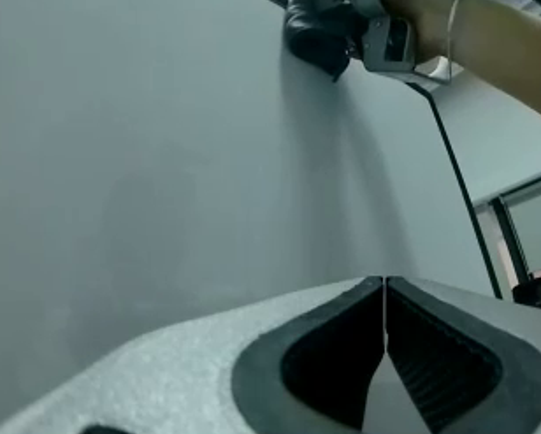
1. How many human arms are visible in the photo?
One human arm is visible.
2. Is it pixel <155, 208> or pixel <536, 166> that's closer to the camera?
pixel <155, 208>
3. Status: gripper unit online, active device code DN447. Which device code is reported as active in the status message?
The active device code is DN447.
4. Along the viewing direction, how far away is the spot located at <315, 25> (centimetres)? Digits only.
22.4
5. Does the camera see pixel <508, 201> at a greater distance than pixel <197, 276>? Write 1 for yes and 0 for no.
1
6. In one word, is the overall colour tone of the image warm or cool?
Cool
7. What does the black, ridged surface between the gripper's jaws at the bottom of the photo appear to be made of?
Rubber or plastic
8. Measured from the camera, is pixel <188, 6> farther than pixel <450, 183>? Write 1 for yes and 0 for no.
0
